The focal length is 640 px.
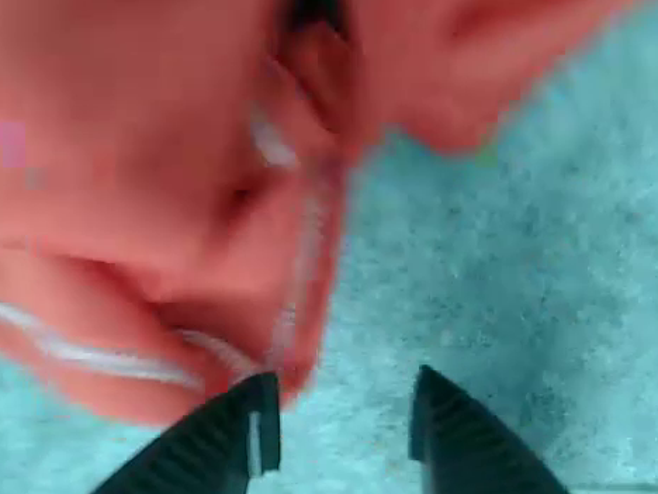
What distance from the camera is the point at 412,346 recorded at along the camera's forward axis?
0.600 feet

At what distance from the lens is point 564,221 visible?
0.171 m

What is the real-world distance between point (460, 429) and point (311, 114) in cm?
7.5

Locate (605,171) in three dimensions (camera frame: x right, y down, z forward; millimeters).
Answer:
(70, -19, 166)

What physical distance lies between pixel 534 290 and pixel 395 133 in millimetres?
63

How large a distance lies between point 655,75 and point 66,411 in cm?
18.4

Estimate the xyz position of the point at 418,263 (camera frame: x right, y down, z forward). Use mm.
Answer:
(24, 5, 171)

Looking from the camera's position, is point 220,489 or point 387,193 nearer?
point 220,489

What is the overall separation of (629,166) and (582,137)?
0.053 feet

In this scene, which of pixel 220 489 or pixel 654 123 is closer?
pixel 220 489

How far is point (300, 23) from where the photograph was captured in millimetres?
139

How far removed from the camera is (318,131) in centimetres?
14.6

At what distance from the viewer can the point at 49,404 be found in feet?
0.621

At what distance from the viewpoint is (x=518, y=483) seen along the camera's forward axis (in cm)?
9.4

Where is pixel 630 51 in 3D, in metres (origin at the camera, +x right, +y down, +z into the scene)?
(0.069, -0.045, 0.152)

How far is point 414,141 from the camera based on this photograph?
0.153 meters

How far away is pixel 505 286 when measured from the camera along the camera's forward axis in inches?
6.98

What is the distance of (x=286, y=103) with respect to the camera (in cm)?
14.2

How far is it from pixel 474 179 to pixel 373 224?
2.7cm

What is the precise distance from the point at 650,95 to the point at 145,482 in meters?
0.141

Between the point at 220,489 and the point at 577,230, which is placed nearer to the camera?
the point at 220,489
